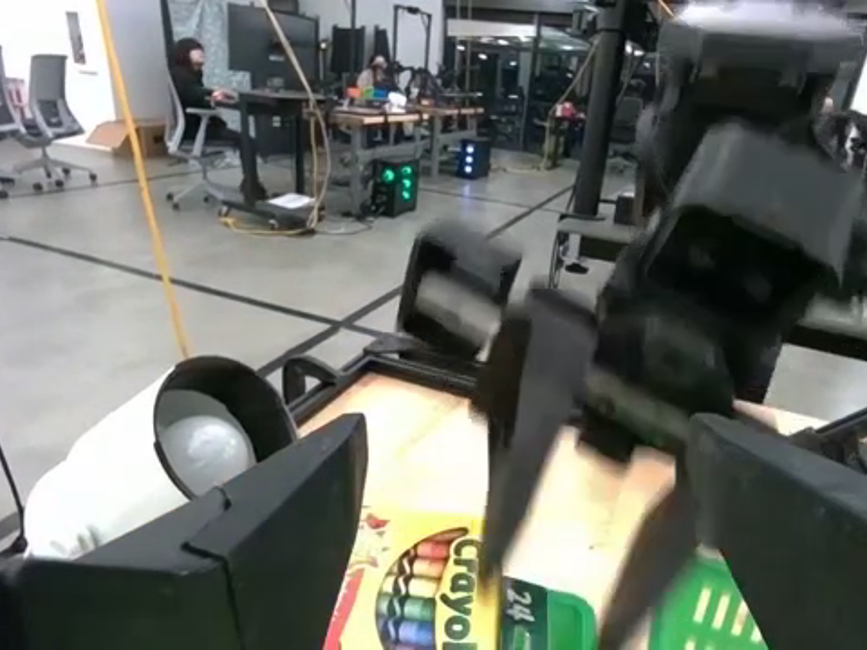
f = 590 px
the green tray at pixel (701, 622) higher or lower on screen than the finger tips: lower
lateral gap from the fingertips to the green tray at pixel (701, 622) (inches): 3.0 to the right
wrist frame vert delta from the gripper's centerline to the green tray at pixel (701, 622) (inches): 5.0 down
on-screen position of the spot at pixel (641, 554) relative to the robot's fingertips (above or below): below
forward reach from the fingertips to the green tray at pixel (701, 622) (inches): 3.0
